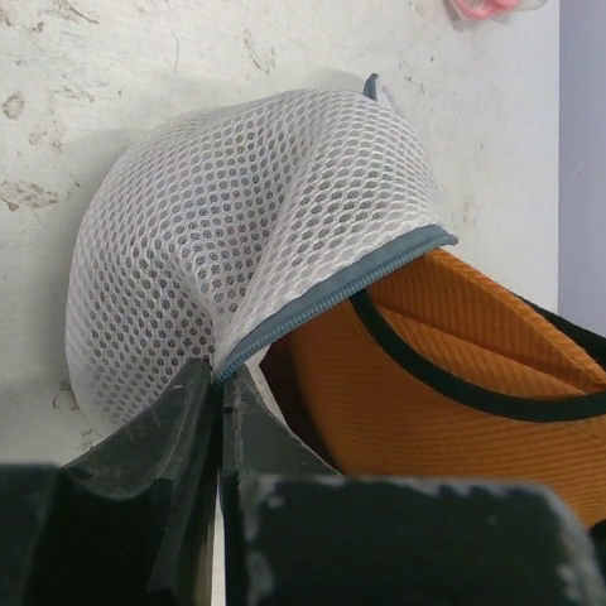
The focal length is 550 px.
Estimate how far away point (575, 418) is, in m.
0.124
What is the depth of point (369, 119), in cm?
15.4
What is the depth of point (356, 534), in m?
0.031
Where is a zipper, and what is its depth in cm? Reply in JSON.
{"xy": [269, 335], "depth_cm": 12.9}
